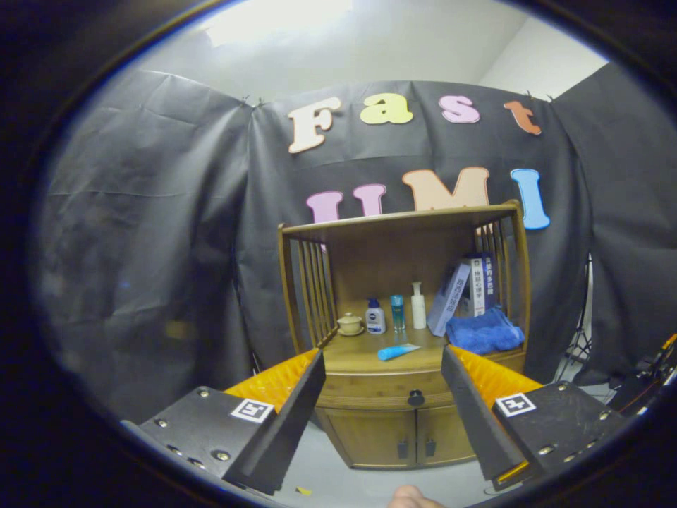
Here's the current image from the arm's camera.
the white pump bottle at (418, 306) compared to the top shelf at (399, 215), nearer ... The top shelf
range to the dark round knob at (415, 398) ... 15.5 in
the countertop at (350, 356) to the top shelf at (399, 215) straight line ... 16.6 in
measured depth of the blue tube at (398, 351) ... 20.1 in
dist the folded blue towel at (486, 331) to the wooden cabinet at (378, 416) ... 14.3 in
less depth (pixel (340, 360) vs the white-and-blue bottle at (375, 317)) ... Pixel (340, 360)
the folded blue towel at (486, 331) distance to camera ... 16.8 in
pixel (209, 354) or the countertop at (350, 356) farther away ... Pixel (209, 354)
